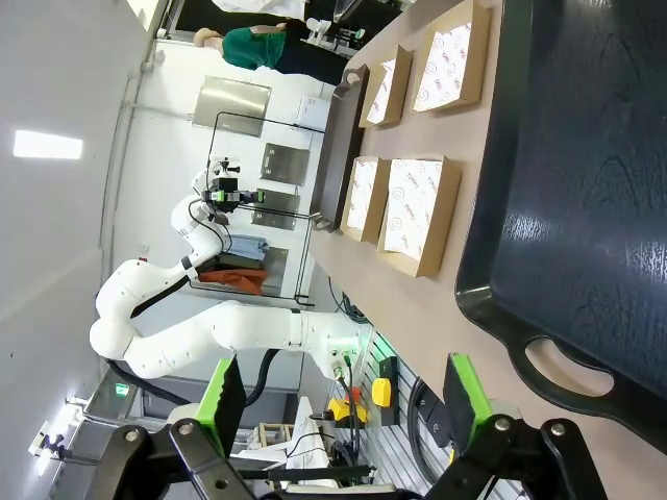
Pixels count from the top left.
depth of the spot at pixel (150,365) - 0.81 meters
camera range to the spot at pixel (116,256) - 3.71 meters
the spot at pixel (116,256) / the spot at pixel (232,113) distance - 2.05 meters
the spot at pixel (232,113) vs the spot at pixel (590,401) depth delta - 3.62 meters
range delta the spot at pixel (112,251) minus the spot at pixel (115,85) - 0.77 meters
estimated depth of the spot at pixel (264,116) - 3.90 meters
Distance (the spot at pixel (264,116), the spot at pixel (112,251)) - 2.26 meters
